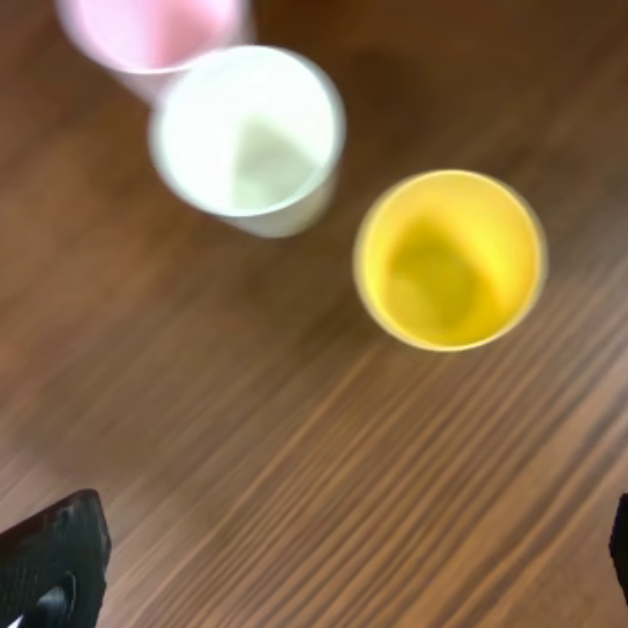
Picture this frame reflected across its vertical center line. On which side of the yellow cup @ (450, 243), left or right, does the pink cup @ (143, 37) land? Right
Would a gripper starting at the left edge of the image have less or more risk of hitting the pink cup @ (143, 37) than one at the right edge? More
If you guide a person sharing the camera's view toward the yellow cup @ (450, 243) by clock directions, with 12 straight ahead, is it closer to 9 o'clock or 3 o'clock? 3 o'clock
